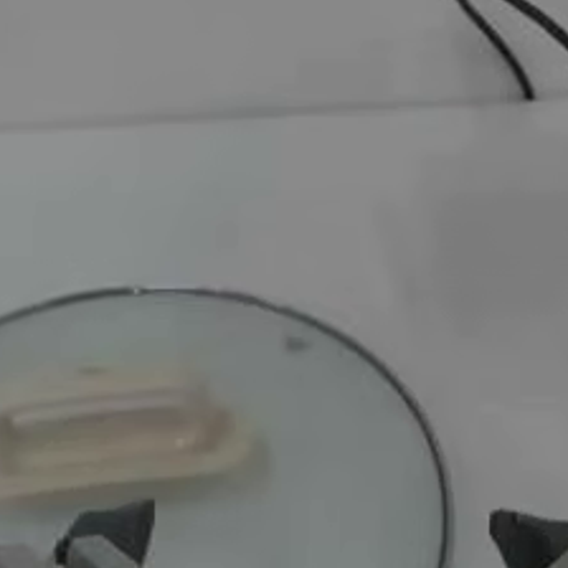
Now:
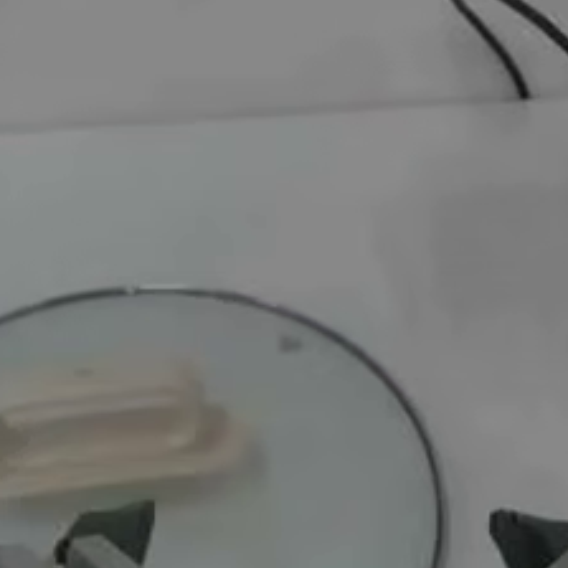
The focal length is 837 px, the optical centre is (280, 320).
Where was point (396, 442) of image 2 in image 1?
[401, 443]
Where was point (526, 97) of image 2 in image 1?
[531, 98]
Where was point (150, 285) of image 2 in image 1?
[156, 285]
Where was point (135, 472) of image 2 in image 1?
[141, 472]
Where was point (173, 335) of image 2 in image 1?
[179, 336]
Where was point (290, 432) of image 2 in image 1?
[295, 433]
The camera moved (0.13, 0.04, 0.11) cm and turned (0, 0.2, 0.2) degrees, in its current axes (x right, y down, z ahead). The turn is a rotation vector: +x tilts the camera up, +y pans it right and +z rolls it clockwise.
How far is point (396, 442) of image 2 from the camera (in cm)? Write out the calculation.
In image 1: (401, 443)
Lens distortion: small
Without the rotation = (401, 443) rotated by (0, -0.2, -0.2) degrees = (398, 443)
Shift in x = 398 − 396 = 2 px, too small to triangulate
Depth ≈ 37.8 cm
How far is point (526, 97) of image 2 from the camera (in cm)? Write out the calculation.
In image 1: (531, 98)
Lens distortion: small
Without the rotation = (531, 98) rotated by (0, -0.2, -0.2) degrees = (527, 97)
Shift in x = 527 − 526 = 1 px, too small to triangulate
Depth ≈ 66.9 cm
